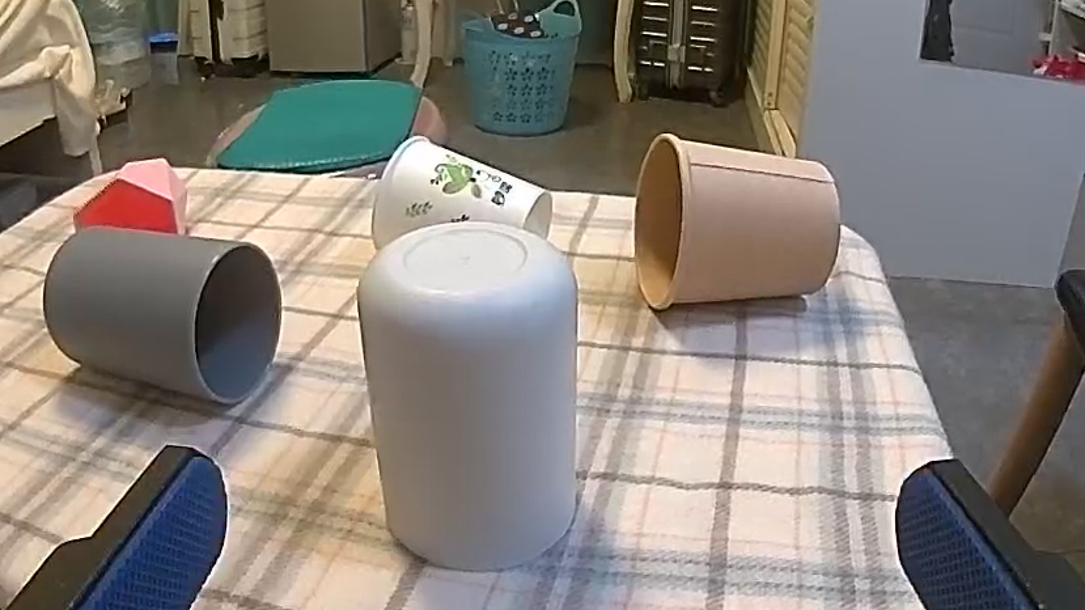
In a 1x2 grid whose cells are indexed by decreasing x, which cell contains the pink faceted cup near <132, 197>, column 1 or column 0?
column 1

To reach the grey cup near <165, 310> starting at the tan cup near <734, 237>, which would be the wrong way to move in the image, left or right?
right

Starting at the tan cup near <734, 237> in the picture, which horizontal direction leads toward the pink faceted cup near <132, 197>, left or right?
left

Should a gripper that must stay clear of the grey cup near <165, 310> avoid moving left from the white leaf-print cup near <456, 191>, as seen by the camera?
yes

